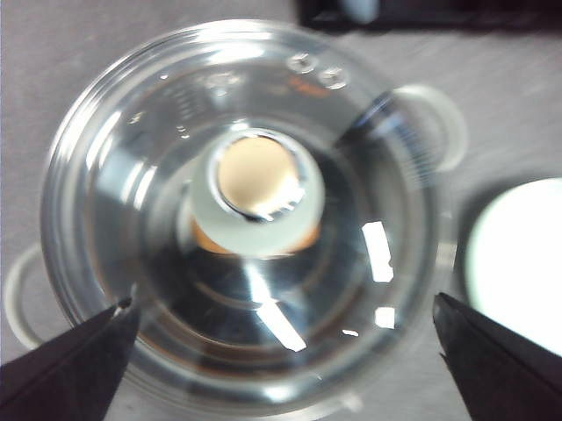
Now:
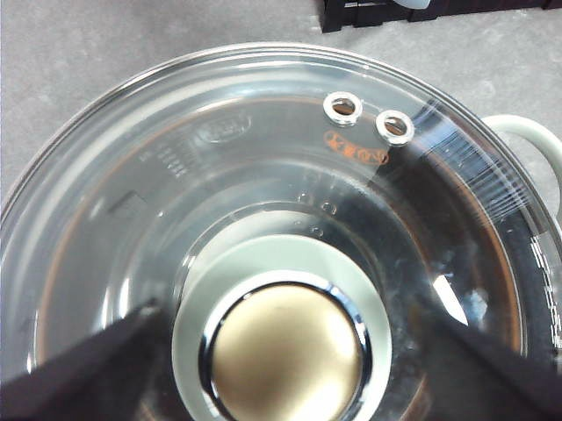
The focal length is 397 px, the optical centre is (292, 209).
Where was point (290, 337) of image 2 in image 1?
[259, 164]
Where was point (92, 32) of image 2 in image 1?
[118, 17]
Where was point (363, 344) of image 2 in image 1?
[300, 172]
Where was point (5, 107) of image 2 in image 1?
[42, 68]
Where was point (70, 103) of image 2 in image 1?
[96, 70]
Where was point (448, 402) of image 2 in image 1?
on the gripper
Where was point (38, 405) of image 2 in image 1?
on the gripper
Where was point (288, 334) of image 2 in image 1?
[258, 162]
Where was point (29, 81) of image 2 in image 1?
[63, 49]
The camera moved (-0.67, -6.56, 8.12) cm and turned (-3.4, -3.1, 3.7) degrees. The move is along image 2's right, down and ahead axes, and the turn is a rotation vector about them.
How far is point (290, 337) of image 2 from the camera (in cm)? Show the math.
In image 1: (259, 164)
Lens distortion: small
Corrected for the turn = (259, 164) rotated by (3.4, 3.1, -3.7) degrees = (277, 142)
Disparity in y = 142 − 337 = -195 px
Pixels from centre = 142 − 209 = -67 px
Depth = (focal length × move down − pixels from centre × move ahead) / disparity = (397 × (-6.56) − (-67) × 8.12) / (-195) = (-2604.32 − (-544.04)) / (-195) = -2060.28 / (-195) = 10.6 cm
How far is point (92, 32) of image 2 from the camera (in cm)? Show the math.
In image 1: (118, 17)
Lens distortion: small
Corrected for the turn = (118, 17) rotated by (3.4, 3.1, -3.7) degrees = (126, 3)
Disparity in x = 126 − 92 = 34 px
Pixels from centre = 126 − 292 = -166 px
Depth = (focal length × move right − pixels from centre × move ahead) / disparity = (397 × (-0.67) − (-166) × 8.12) / 34 = (-265.99 − (-1347.92)) / 34 = 1081.93 / 34 = 31.8 cm
